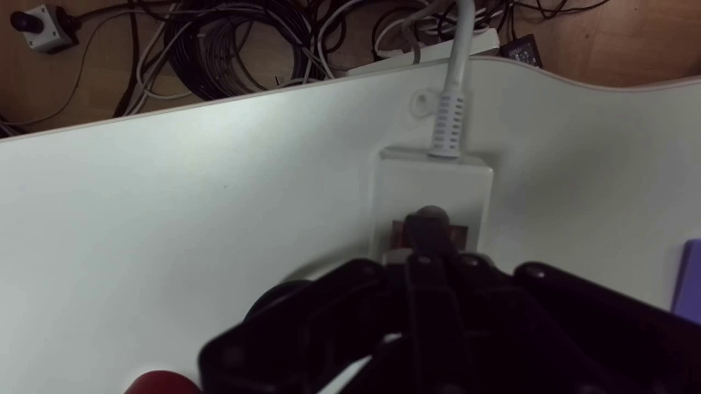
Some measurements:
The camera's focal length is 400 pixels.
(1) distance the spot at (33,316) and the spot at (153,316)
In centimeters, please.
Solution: 7.3 cm
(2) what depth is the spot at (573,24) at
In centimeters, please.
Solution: 86.2 cm
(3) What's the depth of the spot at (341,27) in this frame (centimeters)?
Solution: 87.8 cm
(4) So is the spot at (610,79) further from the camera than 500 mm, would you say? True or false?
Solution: True
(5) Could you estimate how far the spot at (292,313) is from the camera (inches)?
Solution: 3.9 in
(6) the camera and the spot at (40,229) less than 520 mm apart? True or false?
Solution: True
